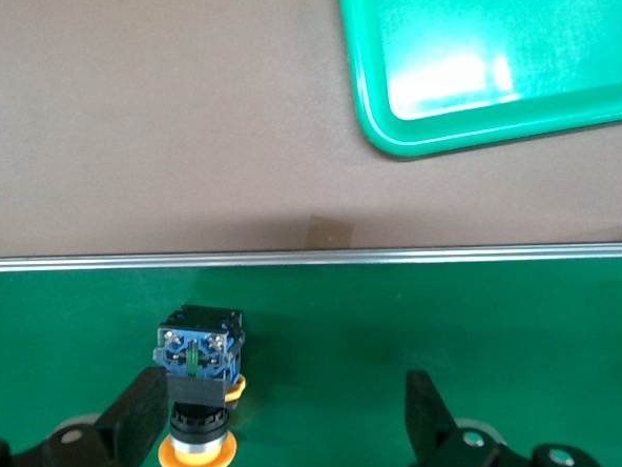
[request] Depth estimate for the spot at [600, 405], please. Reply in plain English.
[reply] From where the picture was taken, the spot at [600, 405] is about 19.8 centimetres away.
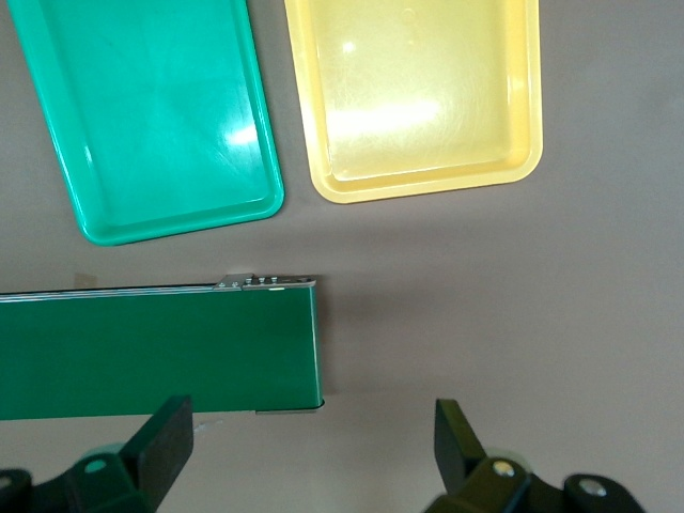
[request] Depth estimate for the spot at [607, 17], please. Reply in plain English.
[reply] From where the picture was taken, the spot at [607, 17] is about 46.2 centimetres away.
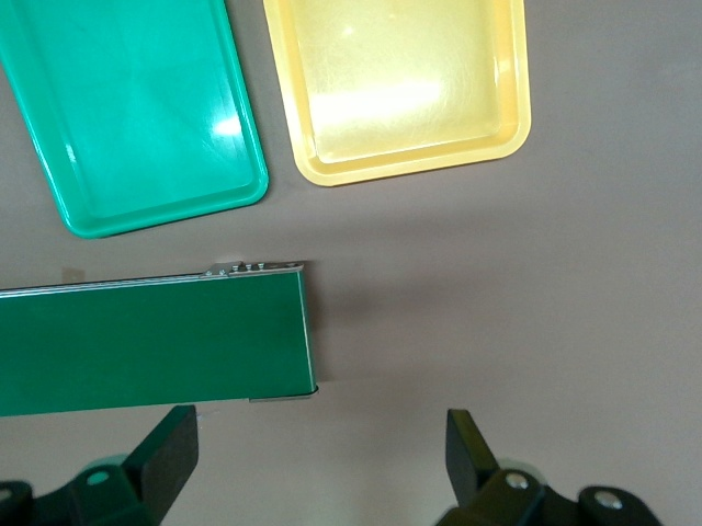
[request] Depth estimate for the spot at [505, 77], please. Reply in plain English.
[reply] From where the picture was taken, the spot at [505, 77] is about 46.9 centimetres away.
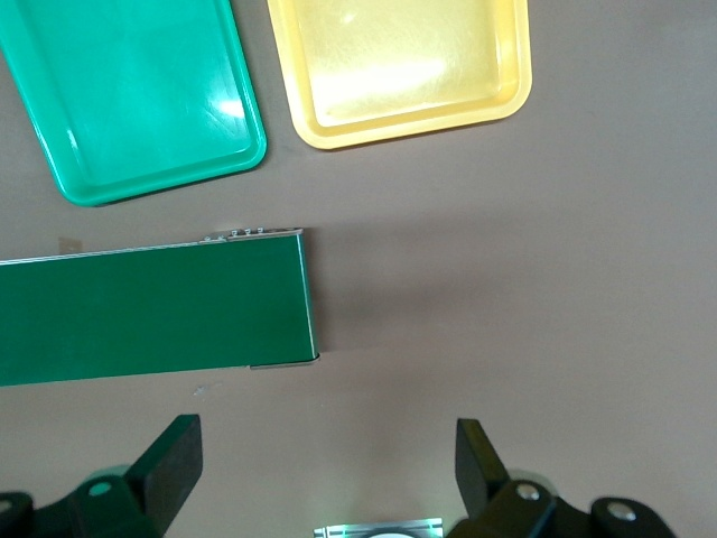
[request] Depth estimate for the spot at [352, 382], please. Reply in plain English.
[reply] From where the picture was taken, the spot at [352, 382] is about 59.7 centimetres away.
